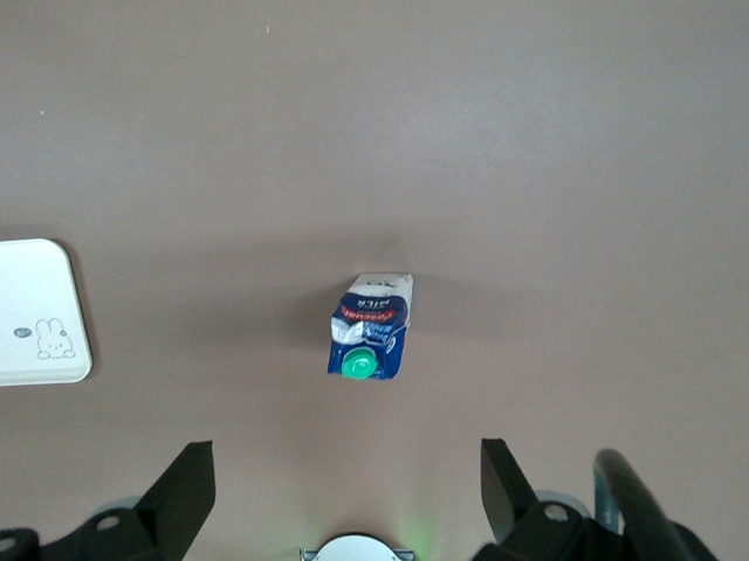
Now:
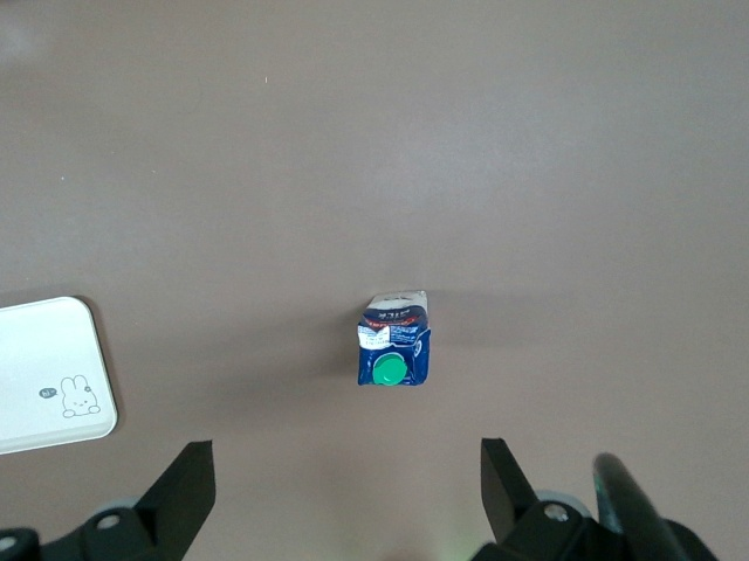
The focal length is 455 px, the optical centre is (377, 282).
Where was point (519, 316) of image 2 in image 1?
[503, 310]
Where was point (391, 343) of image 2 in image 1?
[363, 338]
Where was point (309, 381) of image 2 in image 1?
[286, 350]
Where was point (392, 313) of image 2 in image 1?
[372, 302]
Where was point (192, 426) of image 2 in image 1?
[163, 379]
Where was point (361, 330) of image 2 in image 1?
[334, 322]
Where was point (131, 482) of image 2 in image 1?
[104, 426]
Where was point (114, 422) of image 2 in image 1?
[88, 368]
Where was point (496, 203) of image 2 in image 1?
[496, 193]
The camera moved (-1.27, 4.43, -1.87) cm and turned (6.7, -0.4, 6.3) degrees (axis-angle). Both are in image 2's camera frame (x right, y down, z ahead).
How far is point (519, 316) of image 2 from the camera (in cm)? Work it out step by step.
Same point in image 1: (503, 310)
Lens distortion: small
With the camera's turn undone = (503, 310) rotated by (-6.7, 0.4, -6.3) degrees = (513, 350)
Disparity in y = 350 - 316 = 34 px
Pixels from centre = 350 - 282 = 68 px
Depth = (focal length * move down - pixels from centre * move ahead) / disparity = (455 * 4.43 - 68 * (-1.87)) / 34 = (2015.65 - (-127.16)) / 34 = 2142.81 / 34 = 63.0 cm
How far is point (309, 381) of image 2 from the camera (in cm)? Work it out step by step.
Same point in image 1: (286, 350)
Lens distortion: small
With the camera's turn undone = (286, 350) rotated by (-6.7, 0.4, -6.3) degrees = (298, 415)
Disparity in y = 415 - 381 = 34 px
Pixels from centre = 415 - 282 = 133 px
Depth = (focal length * move down - pixels from centre * move ahead) / disparity = (455 * 4.43 - 133 * (-1.87)) / 34 = (2015.65 - (-248.71)) / 34 = 2264.36 / 34 = 66.6 cm
